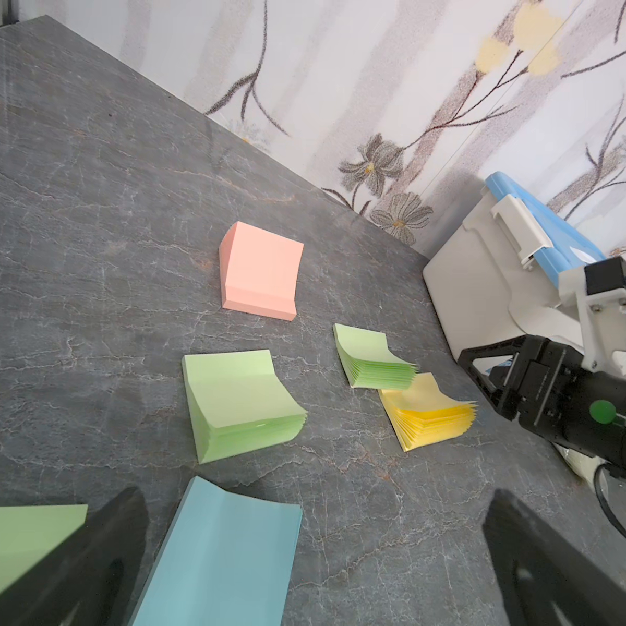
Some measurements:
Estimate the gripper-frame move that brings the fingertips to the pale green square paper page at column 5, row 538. left by 14.3 cm, down by 7.5 cm, forward by 3.8 cm
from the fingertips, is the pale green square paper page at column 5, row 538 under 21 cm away yes
